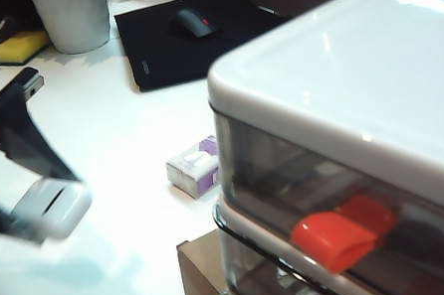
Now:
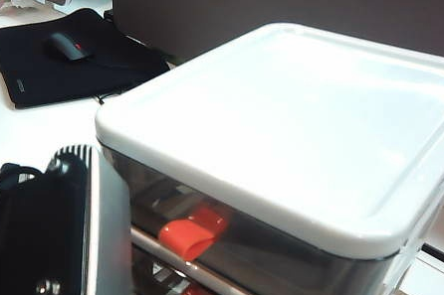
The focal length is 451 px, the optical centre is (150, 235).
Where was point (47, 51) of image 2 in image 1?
[173, 29]
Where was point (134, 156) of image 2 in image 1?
[258, 123]
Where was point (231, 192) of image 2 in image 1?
[413, 171]
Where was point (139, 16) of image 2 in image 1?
out of view
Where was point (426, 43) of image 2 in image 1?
out of view
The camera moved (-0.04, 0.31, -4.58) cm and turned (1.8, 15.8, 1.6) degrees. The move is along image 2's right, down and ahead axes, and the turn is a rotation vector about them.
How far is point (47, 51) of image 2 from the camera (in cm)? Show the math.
Same point in image 1: (173, 29)
Lens distortion: small
Corrected for the turn = (173, 29) rotated by (-1.8, -15.8, -1.6) degrees = (42, 42)
Shift in y = 42 - 51 = -9 px, too small to triangulate
Estimated depth ≈ 88.1 cm
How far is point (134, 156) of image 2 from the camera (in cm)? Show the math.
Same point in image 1: (258, 123)
Lens distortion: small
Corrected for the turn = (258, 123) rotated by (-1.8, -15.8, -1.6) degrees = (128, 140)
Shift in y = 140 - 156 = -16 px
Pixels from centre = 140 - 235 = -95 px
Depth = (focal length × move down - pixels from centre × move ahead) / shift = (451 × 0.31 - (-95) × (-4.58)) / (-16) = (139.81 - 435.1) / (-16) = -295.29 / (-16) = 18.5 cm
